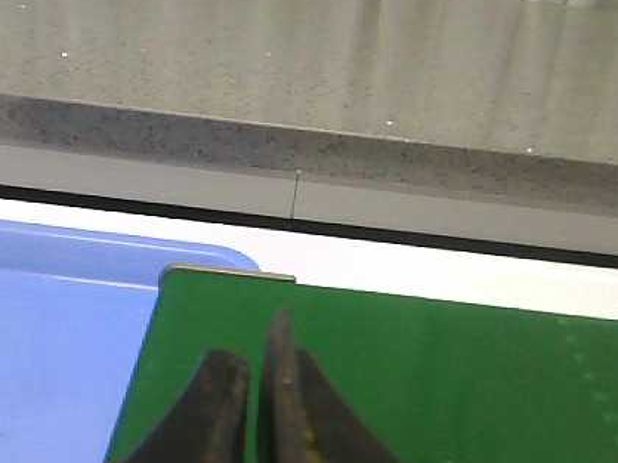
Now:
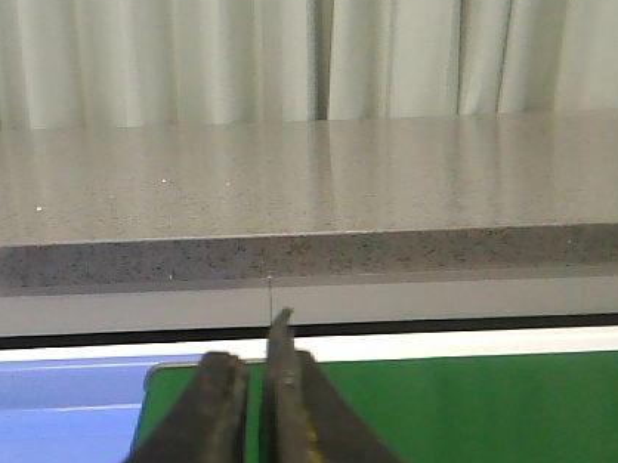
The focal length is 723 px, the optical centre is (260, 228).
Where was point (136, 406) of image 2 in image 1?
[149, 293]
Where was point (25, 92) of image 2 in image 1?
out of view
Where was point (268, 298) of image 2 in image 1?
[293, 190]
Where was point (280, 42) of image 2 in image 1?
out of view
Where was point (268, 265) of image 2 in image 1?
[299, 159]
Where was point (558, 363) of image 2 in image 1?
[586, 327]
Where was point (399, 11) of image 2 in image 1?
out of view
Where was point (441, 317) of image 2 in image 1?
[467, 237]
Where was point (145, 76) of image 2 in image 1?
out of view
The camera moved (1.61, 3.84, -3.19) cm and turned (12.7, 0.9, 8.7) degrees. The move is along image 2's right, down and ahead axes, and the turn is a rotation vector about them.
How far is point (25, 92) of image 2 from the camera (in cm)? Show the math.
In image 1: out of view, so can't triangulate
Depth by eye ~ 114.9 cm
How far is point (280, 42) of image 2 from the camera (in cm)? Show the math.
In image 1: out of view, so can't triangulate
Depth by eye ~ 113.3 cm
